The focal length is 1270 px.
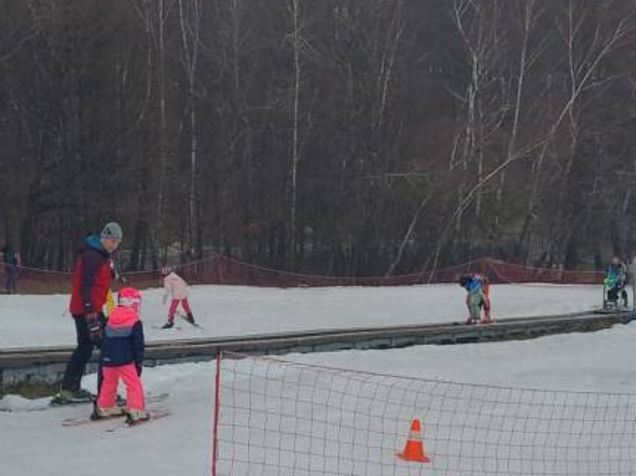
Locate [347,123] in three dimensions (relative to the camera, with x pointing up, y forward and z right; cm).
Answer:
(501, 5571, 130)

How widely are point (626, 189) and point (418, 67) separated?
1266cm

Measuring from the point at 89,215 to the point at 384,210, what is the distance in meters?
12.6

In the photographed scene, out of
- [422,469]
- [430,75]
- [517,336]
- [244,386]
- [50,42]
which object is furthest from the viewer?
[430,75]

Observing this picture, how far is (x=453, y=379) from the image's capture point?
18162 mm

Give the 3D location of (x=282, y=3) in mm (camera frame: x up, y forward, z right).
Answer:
(10542, 57777, -1578)

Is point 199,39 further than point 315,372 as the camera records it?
Yes

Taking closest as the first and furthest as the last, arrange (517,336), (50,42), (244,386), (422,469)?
(422,469) < (244,386) < (517,336) < (50,42)

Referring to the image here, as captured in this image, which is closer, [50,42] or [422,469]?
[422,469]

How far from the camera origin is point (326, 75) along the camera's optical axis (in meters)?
56.4

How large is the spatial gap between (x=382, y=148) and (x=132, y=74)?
11.2m

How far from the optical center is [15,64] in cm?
5183

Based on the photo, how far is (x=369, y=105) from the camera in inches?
2195

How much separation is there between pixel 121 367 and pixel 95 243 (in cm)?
162

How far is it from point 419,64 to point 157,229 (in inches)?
727

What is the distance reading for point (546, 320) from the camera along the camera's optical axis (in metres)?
25.4

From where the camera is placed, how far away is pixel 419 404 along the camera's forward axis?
15.7 m

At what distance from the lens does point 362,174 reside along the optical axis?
54832mm

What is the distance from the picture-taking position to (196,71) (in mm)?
56039

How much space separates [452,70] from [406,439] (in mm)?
54513

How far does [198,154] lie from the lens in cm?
5529

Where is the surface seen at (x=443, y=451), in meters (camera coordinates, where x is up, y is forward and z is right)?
(-2.18, 12.83, 1.28)

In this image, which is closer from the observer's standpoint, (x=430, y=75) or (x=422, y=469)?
(x=422, y=469)
